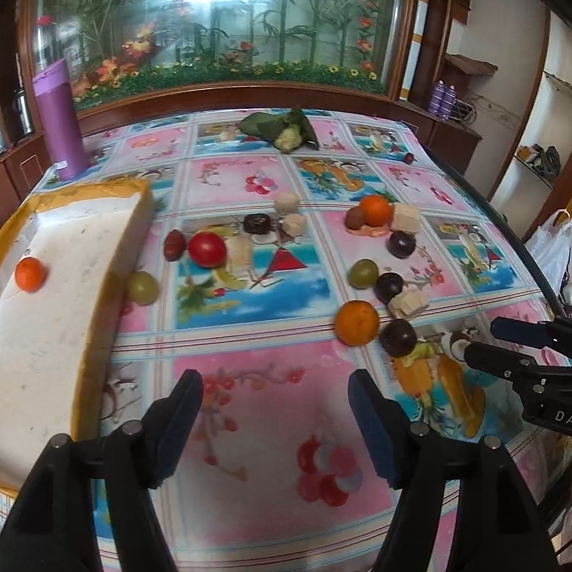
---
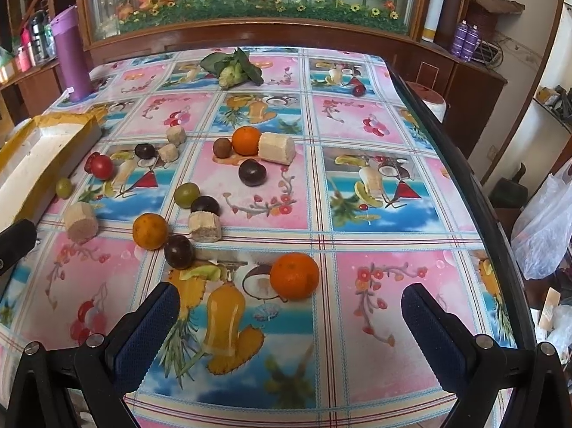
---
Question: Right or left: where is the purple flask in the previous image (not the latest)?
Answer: Right.

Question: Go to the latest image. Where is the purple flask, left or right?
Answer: Right.

